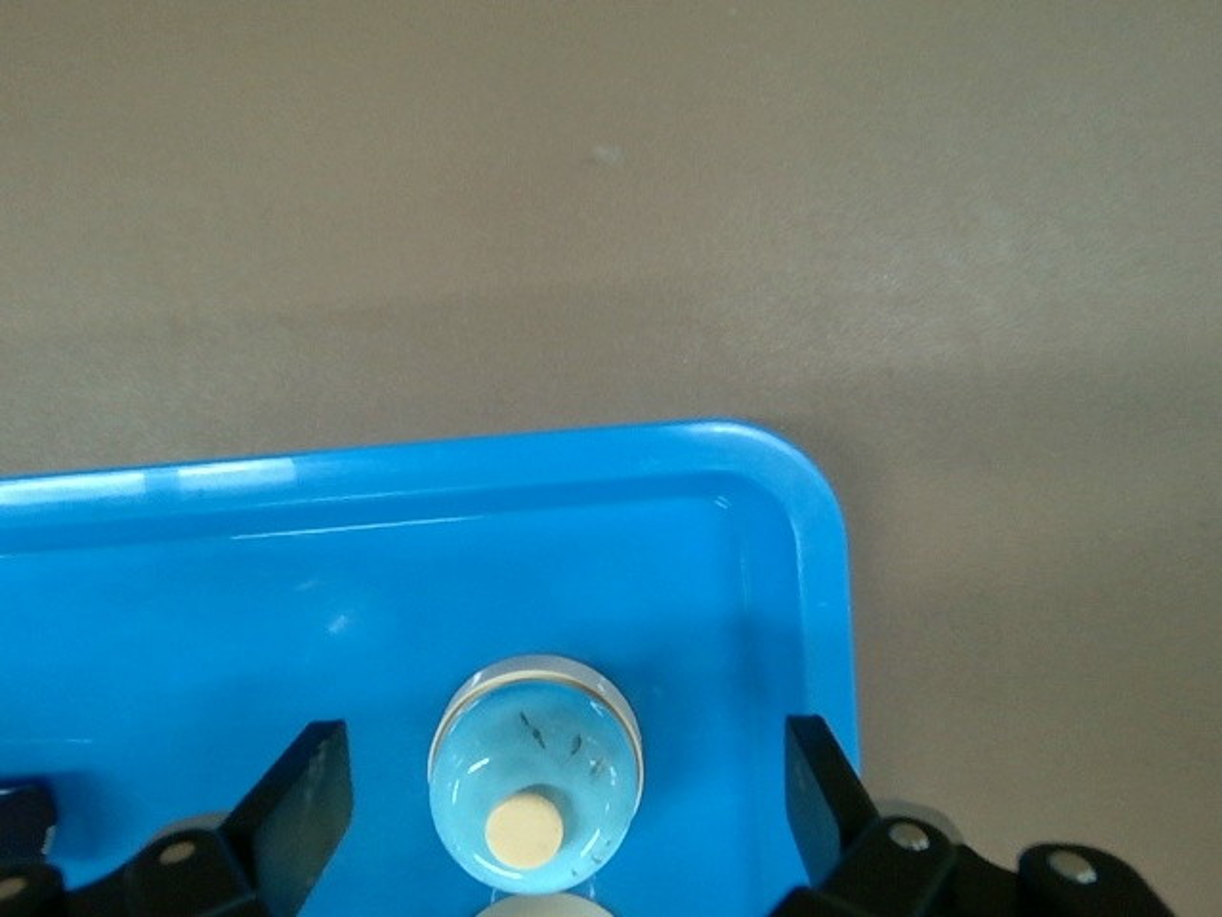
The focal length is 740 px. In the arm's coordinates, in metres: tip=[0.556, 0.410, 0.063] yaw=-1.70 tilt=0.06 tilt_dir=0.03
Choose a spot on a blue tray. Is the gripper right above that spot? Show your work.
Blue tray: pixel (197, 610)
Going straight down, the gripper lands at: (580, 644)
Gap right in the image ≈ -0.117 m
Gap up in the image ≈ 0.012 m
Image right, in the arm's axes = (cos(yaw), sin(yaw)) = (cos(-1.70), sin(-1.70)) = (-0.129, -0.992)
Image up, in the arm's axes = (-sin(yaw), cos(yaw)) = (0.992, -0.129)
Move = gap right × image right + gap up × image up = -0.117 × (-0.129, -0.992) + 0.012 × (0.992, -0.129) = (0.027, 0.115) m
New position = tip + move = (0.556, 0.410) + (0.027, 0.115) = (0.583, 0.525) m
Distance to move = √(0.027² + 0.115²) = 0.118 m
Lined up (within 0.02 m)? 0.118 ≥ 0.02, so no
